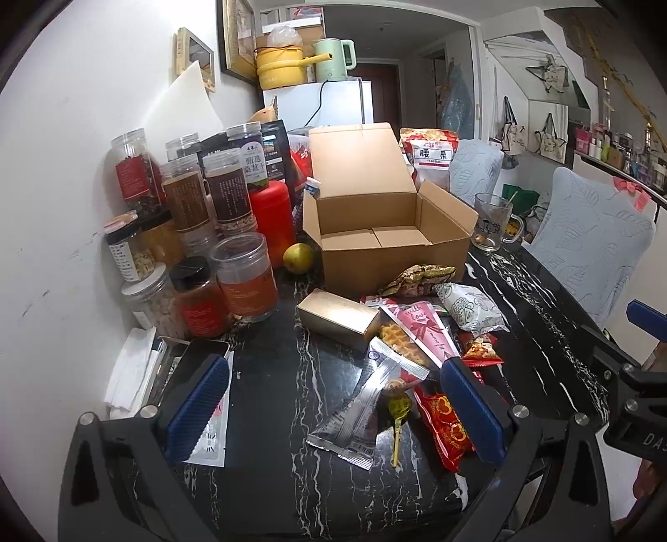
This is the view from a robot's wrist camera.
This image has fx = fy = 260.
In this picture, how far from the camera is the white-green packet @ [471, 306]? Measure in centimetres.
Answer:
About 28.8 cm from the camera.
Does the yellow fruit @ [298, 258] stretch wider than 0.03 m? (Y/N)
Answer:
Y
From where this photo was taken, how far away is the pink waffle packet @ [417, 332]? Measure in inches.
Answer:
11.0 in, roughly.
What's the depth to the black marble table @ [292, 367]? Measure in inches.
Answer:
About 11.8 in from the camera.
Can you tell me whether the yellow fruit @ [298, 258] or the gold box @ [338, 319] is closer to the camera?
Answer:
Looks like the gold box.
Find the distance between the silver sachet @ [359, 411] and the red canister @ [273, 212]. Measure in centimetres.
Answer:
About 34.3 cm apart.
